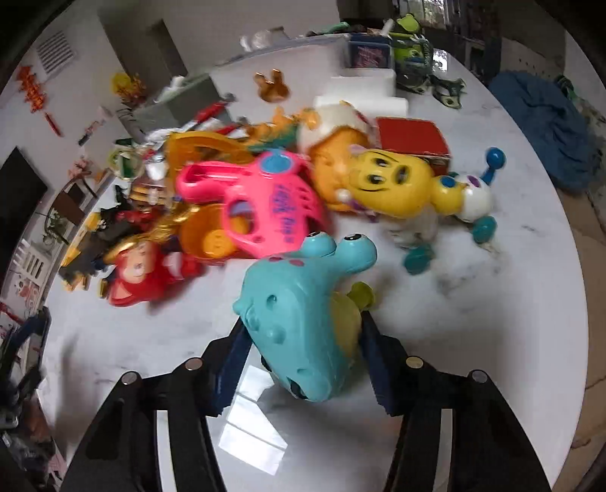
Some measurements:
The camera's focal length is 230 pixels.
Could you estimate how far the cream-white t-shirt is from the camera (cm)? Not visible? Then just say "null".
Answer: null
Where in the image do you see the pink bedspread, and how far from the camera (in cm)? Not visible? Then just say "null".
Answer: null
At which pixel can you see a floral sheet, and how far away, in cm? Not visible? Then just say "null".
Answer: null
Can you tell me whether pixel <271, 331> or pixel <383, 296> is closer to the camera?
Answer: Pixel <271, 331>
Give the pixel coordinates of a teal bug-eyed toy. Not visible? Then just say "null".
Answer: <295, 303>
Camera-to-red doll range (cm)? Not visible? Then just say "null".
Answer: 13.9 cm
Can you see a yellow caterpillar toy?
Answer: Yes
